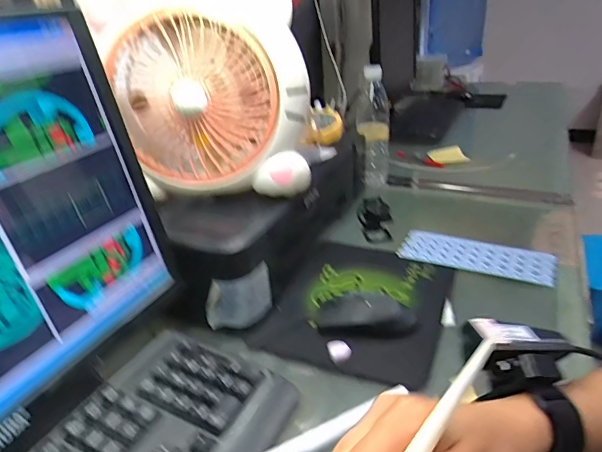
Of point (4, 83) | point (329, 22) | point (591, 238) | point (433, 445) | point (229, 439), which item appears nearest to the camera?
point (433, 445)

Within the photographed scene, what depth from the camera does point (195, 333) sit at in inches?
20.21

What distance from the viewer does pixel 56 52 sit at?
356mm

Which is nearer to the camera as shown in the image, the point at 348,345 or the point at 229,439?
the point at 229,439

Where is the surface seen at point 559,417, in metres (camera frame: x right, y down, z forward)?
(0.157, 0.116, 0.263)

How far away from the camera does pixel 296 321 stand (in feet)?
1.72

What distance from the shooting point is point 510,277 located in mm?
580

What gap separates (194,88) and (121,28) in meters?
0.10

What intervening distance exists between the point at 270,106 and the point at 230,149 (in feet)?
0.23

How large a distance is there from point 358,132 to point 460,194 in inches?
9.18

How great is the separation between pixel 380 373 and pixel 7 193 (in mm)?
367

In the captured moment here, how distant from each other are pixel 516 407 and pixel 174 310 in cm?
37.6

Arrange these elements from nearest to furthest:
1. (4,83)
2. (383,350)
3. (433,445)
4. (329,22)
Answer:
(433,445) < (4,83) < (383,350) < (329,22)

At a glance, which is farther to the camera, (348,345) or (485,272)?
(485,272)

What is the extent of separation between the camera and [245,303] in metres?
0.50

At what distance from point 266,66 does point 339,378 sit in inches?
13.40

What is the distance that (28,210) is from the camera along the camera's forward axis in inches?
13.41

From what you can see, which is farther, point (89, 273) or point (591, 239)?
point (591, 239)

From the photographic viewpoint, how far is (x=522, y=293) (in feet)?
1.78

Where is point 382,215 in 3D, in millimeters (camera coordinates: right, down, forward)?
(123, -16, 661)

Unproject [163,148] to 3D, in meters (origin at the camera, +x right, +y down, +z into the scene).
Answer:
(-0.177, -0.100, 0.559)

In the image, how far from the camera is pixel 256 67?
48.4 cm

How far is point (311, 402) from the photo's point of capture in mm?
434
